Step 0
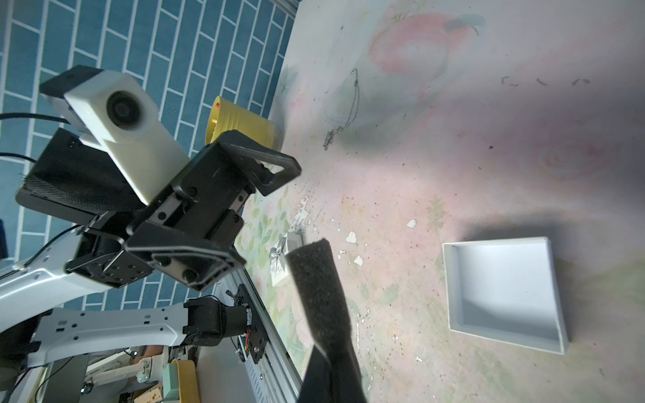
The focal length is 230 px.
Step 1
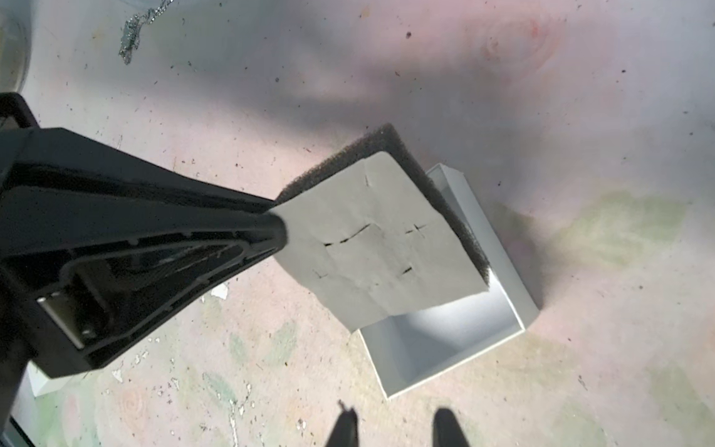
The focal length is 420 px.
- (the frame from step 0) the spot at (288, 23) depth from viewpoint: 0.695 m.
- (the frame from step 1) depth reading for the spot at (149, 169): 0.126 m.
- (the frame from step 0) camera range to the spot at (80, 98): 0.130 m.
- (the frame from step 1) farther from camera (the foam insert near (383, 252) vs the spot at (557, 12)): The spot at (557, 12).
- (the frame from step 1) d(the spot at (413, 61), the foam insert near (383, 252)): 0.117 m.
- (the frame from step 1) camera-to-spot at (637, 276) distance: 0.166 m.
